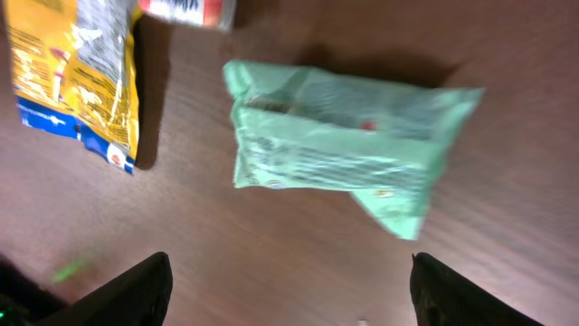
(1) Which side would I find the pale green plastic packet at (350,134) on relative to my fingers, left or right?
Solution: right
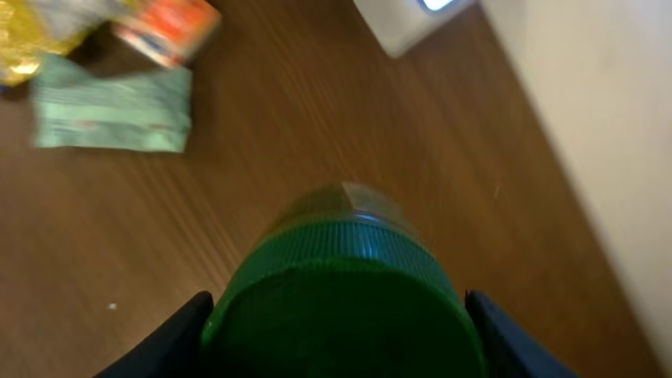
(2) Which side would I find the green packet at (124,111) on relative to my fingers, left or right?
Solution: left
